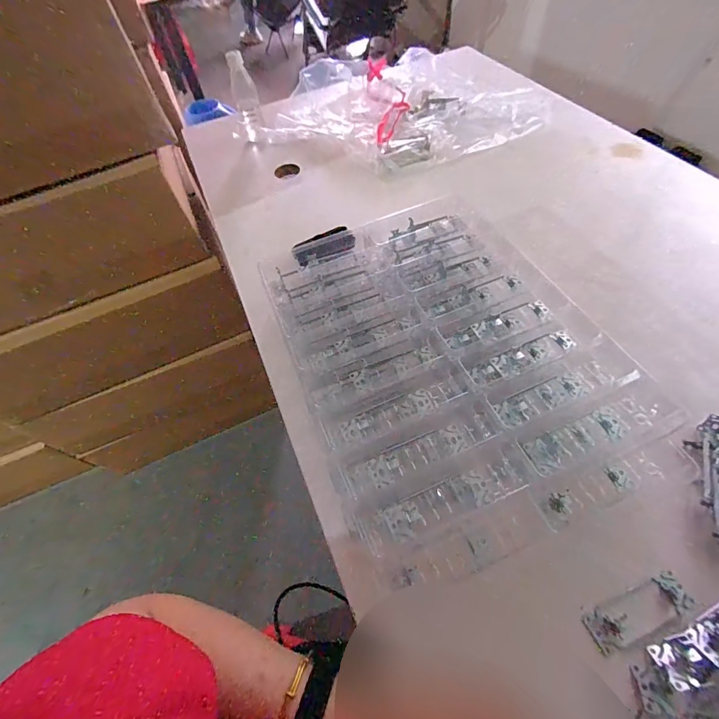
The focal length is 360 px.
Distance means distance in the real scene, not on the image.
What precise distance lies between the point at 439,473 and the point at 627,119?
182.7 cm

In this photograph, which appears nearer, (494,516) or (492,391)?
(494,516)

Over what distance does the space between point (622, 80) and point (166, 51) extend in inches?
92.66

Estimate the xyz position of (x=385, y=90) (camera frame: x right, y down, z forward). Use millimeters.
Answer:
(64, -667, 897)

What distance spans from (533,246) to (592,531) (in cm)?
44.5

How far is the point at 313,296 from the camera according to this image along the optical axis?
1.650 feet

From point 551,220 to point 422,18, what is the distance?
2.262 metres

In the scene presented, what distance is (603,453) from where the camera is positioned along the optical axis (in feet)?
1.225

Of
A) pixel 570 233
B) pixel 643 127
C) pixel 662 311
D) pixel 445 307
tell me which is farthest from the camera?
pixel 643 127

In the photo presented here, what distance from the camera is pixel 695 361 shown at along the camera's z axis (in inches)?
18.80

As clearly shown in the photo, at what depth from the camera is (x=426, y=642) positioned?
33.3cm

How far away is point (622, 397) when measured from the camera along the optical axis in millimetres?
389

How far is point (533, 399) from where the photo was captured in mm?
394

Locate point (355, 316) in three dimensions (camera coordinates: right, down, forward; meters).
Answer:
(-0.006, -0.057, 0.481)

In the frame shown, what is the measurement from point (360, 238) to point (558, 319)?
0.296m

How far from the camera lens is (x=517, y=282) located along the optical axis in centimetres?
47.9

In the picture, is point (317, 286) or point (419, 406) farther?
point (317, 286)

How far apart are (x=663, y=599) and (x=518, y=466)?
18.4 cm

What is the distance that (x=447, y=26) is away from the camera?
6.873ft

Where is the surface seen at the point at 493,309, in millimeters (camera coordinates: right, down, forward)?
(172, -64, 464)

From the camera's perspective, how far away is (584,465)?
1.216ft

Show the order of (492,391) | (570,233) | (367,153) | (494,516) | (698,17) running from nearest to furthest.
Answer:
1. (494,516)
2. (492,391)
3. (570,233)
4. (367,153)
5. (698,17)
